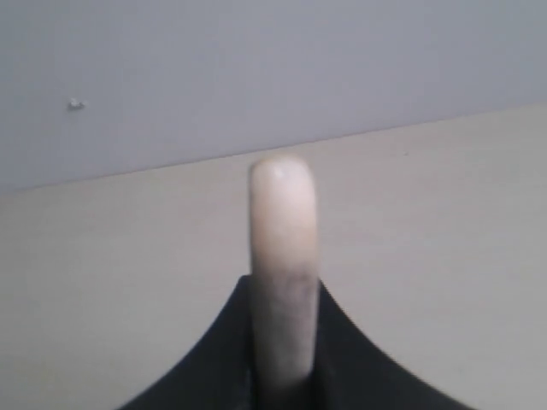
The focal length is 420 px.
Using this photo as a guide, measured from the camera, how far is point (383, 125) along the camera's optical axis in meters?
0.51

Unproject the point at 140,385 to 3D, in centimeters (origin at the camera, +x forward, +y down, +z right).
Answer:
(40.3, 18.6, -12.5)

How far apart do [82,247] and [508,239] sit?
1.625 ft

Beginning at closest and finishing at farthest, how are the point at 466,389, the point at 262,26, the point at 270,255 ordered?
1. the point at 270,255
2. the point at 466,389
3. the point at 262,26

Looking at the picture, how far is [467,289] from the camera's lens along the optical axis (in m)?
0.36

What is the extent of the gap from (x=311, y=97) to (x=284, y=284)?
0.43m

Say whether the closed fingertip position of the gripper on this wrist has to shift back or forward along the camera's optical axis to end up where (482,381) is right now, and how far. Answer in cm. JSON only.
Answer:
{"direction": "forward", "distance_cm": 19.3}

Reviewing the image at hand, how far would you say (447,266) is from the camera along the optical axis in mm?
380

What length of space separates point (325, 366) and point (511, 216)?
15.02 inches

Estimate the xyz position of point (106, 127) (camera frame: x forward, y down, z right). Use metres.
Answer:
(0.557, -0.081, -0.218)

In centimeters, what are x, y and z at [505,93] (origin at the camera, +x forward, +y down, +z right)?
(46.1, -10.4, 25.3)

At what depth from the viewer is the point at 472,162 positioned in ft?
1.46

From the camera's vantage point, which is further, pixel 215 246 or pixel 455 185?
pixel 215 246

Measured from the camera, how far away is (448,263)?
0.38 metres

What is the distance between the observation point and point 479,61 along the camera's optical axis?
0.43 m

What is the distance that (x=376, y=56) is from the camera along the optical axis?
0.44 m

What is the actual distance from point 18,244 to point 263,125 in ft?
1.29

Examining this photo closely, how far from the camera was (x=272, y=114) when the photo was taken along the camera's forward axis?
51.2cm

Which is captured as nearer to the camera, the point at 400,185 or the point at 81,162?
the point at 400,185

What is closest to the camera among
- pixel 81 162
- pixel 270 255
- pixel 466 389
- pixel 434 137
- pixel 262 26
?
pixel 270 255

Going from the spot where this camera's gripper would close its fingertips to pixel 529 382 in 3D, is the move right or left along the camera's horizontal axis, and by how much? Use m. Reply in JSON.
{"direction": "right", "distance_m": 0.182}

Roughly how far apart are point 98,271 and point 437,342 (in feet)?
1.28

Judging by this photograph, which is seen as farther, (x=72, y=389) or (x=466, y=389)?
(x=72, y=389)

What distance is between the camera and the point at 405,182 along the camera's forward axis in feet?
1.50

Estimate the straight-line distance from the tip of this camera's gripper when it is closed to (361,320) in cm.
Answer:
27.6

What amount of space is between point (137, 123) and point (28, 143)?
0.18m

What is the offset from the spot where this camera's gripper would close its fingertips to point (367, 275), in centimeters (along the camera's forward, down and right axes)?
(27.9, 4.8, 8.8)
